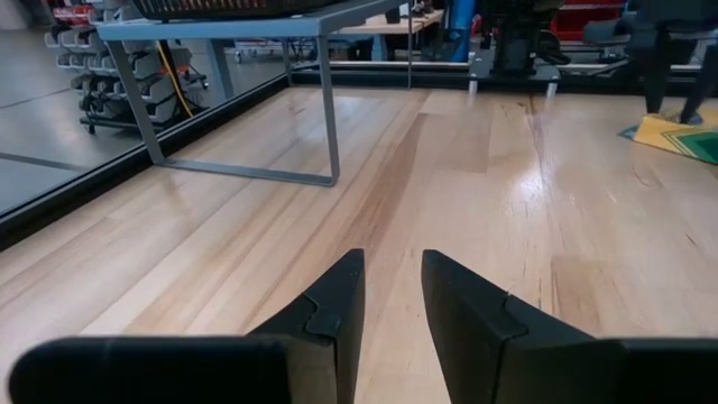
1. Determine the distance from pixel (686, 88) to pixel (570, 126).
[a] 8.6 cm [b] 30.1 cm [c] 13.1 cm [d] 19.8 cm
[d]
2. From the camera's point of view, how much farther is pixel (686, 88) than pixel (56, 308)?
[a] 17.3 cm [b] 24.3 cm [c] 34.1 cm [d] 12.4 cm
[b]
3. Distance of pixel (169, 284) from camera < 60 cm?
[a] No [b] Yes
[b]
4. what is distance between pixel (130, 159) and pixel (70, 116)
[a] 111.1 cm [b] 383.0 cm [c] 711.1 cm [d] 206.3 cm
[b]
5. Measure how far pixel (169, 284) and pixel (222, 288) are from each other.
[a] 8.1 cm [b] 3.7 cm
[b]
6. Is pixel (130, 159) less than 49 cm out from the lens?
[a] Yes [b] No
[a]
7. Depth estimate for pixel (570, 126), please.
[a] 384.7 cm [b] 41.2 cm [c] 182.8 cm [d] 86.8 cm
[b]
